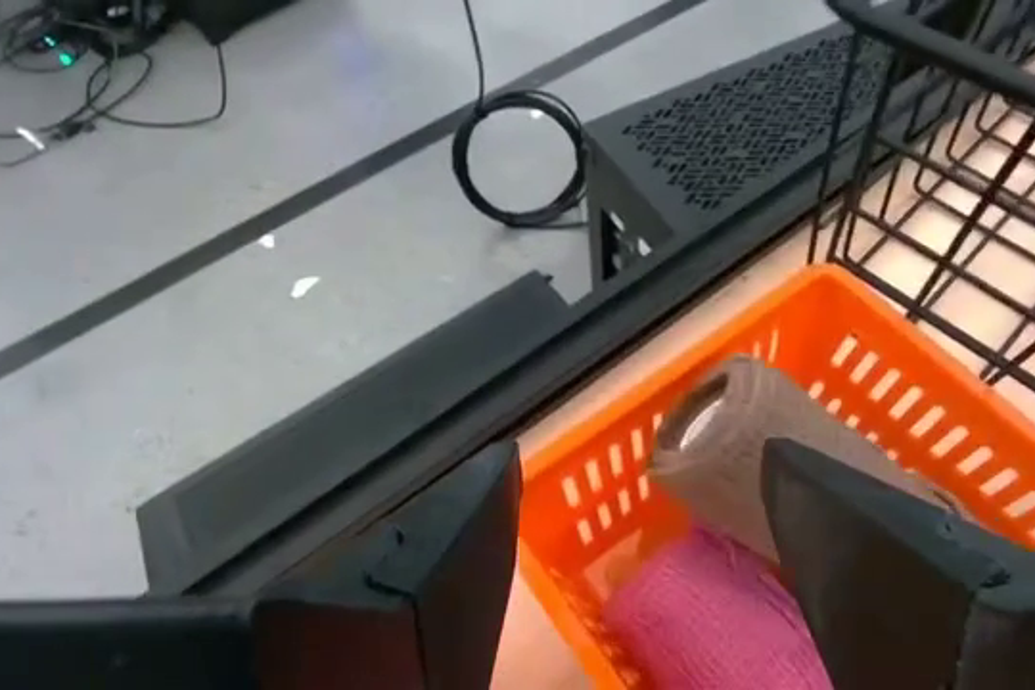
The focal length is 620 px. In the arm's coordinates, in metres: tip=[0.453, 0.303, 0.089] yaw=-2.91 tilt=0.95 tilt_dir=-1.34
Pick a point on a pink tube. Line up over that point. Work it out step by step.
Pink tube: at (706, 610)
Going straight down, the gripper lands at: (624, 576)
Error right in the picture ≈ 0.016 m
Error up in the picture ≈ -0.016 m
Picture right, in the arm's axes = (cos(yaw), sin(yaw)) = (cos(-2.91), sin(-2.91)) = (-0.973, -0.230)
Picture up, in the arm's axes = (-sin(yaw), cos(yaw)) = (0.230, -0.973)
Move = error right × picture right + error up × picture up = 0.016 × (-0.973, -0.230) + (-0.016) × (0.230, -0.973) = (-0.019, 0.012) m
New position = tip + move = (0.453, 0.303) + (-0.019, 0.012) = (0.434, 0.315) m
Distance to move = √((-0.019)² + 0.012²) = 0.022 m
Lined up to begin with (within 0.02 m)? 0.022 ≥ 0.02, so no
